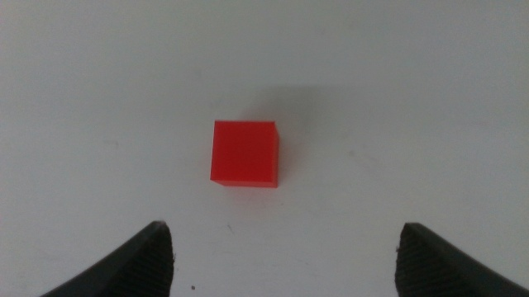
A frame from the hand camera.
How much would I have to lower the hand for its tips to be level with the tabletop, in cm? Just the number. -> 21.6
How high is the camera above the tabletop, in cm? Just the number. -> 33.8
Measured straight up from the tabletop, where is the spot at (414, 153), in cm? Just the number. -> 0.0
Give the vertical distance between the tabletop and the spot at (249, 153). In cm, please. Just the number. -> 5.6
